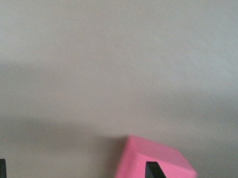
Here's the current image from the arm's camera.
In this picture, how far from the camera is the spot at (121, 152) in meters? Answer: 0.288
Report the depth value at the spot at (66, 145). [meters] Answer: 0.282
The spot at (145, 76) from the spot at (190, 103), distance in meters? Answer: 0.062
Estimate how far from the lens the spot at (101, 20) is. [meters] Answer: 0.268
Compute the depth of the spot at (145, 76) in camera coordinates. [meters] Answer: 0.279
What's the range from the camera to the spot at (190, 103) in meters? Answer: 0.287
